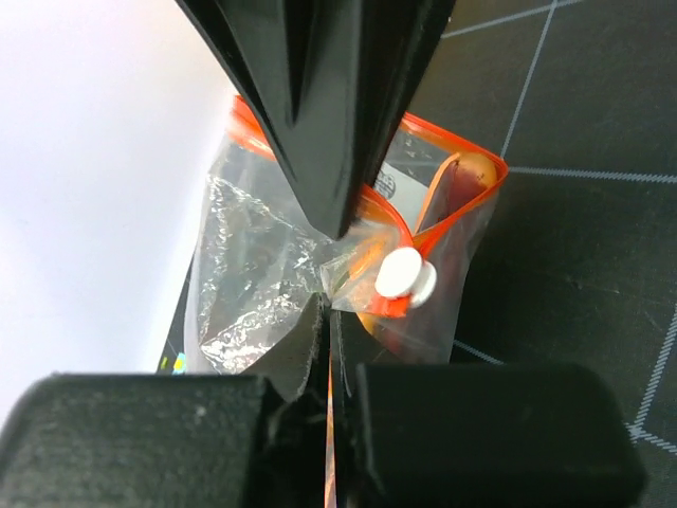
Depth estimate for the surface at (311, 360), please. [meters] The camera is 0.088m from the surface at (311, 360).
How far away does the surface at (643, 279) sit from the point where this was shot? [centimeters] Depth: 18.1cm.
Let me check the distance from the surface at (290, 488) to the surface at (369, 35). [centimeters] My estimate is 8.2cm.
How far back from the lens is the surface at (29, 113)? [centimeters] Approximately 53.7cm.
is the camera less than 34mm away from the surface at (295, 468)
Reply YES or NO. NO
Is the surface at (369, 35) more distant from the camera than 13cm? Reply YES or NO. NO
